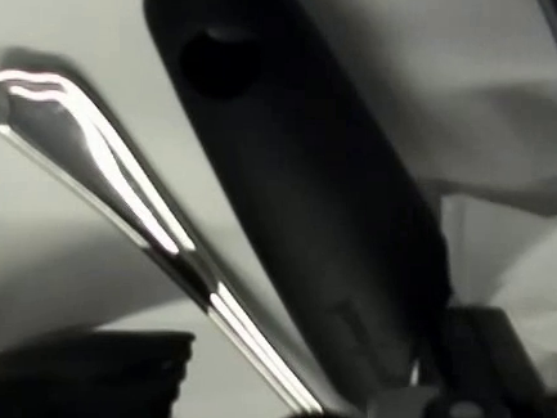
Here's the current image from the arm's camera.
Q1. For this image, determine the depth of the spot at <75, 107>.
a) 179 mm b) 356 mm
A1. a

Q2. Please report the distance between the lens and the spot at <245, 373>.
a) 224 mm b) 1065 mm c) 488 mm
A2. a

Q3. Give me the depth of the spot at <46, 71>.
a) 176 mm b) 83 mm
A3. a

Q4. If I'm looking through this camera, how far away is the spot at <508, 198>?
a) 179 mm b) 89 mm
A4. a

